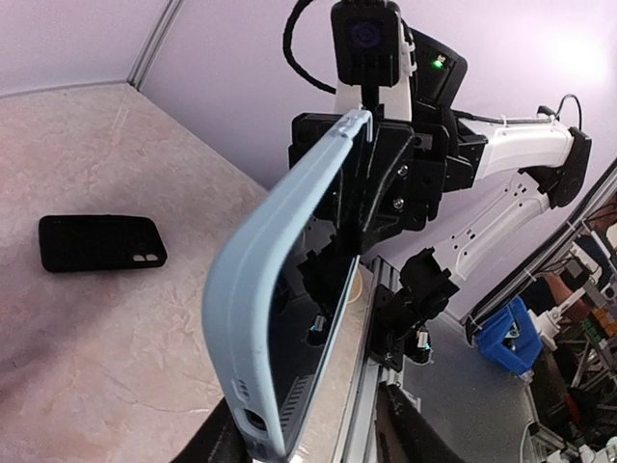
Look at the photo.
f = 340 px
Query: How far do the arm's fingertips sit from the black phone at 78,243 (centimetres)? Tell me briefly.
Result: 33.7 centimetres.
Query: how much do i slide the jaws over and up or down so they're lined up on the light blue case at 245,269
Report lengths in centimetres. Reply in plain English.
Result: Needs 1.2 centimetres to the left and 5.8 centimetres up to point at the light blue case at 245,269.
